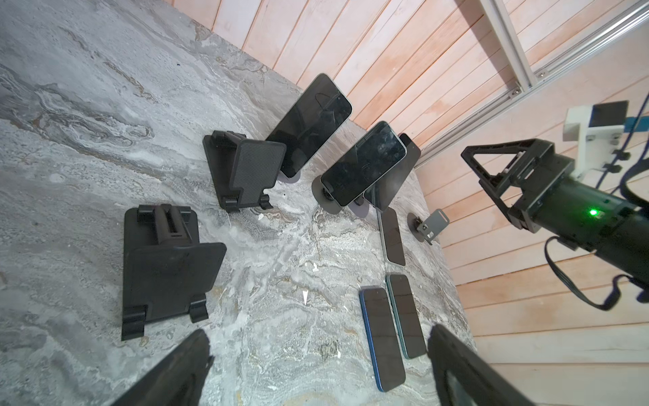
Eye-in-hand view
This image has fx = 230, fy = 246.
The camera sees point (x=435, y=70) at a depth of 62.8 centimetres.
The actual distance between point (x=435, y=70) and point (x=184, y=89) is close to 62.5 centimetres.
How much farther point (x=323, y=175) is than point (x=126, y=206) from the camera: 16.1 centimetres.
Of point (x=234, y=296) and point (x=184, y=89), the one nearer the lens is point (x=234, y=296).
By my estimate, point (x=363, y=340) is 38.0 centimetres from the camera.
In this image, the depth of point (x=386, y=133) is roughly 38.1 centimetres.
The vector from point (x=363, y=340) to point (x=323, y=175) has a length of 27.3 centimetres.
